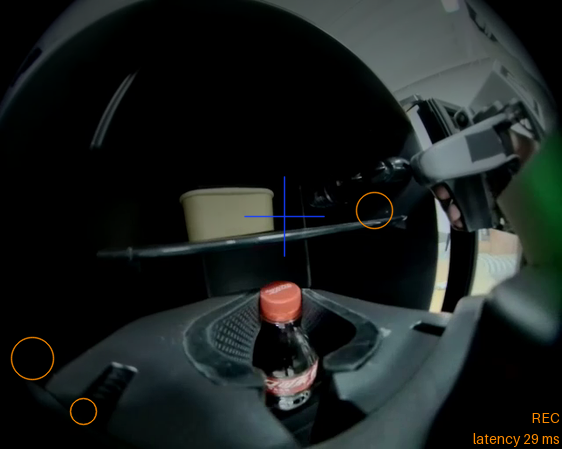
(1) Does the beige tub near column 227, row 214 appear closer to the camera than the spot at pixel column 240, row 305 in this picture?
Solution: no
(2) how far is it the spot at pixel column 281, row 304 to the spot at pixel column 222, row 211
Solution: roughly 10 cm
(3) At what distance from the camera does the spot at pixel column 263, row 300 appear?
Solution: roughly 9 cm
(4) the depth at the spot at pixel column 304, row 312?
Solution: roughly 9 cm
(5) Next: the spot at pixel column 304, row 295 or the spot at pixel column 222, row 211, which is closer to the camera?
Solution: the spot at pixel column 304, row 295
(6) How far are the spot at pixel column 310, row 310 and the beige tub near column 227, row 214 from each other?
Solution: roughly 12 cm
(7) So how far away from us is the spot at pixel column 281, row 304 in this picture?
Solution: roughly 8 cm
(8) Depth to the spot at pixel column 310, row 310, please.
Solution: roughly 8 cm
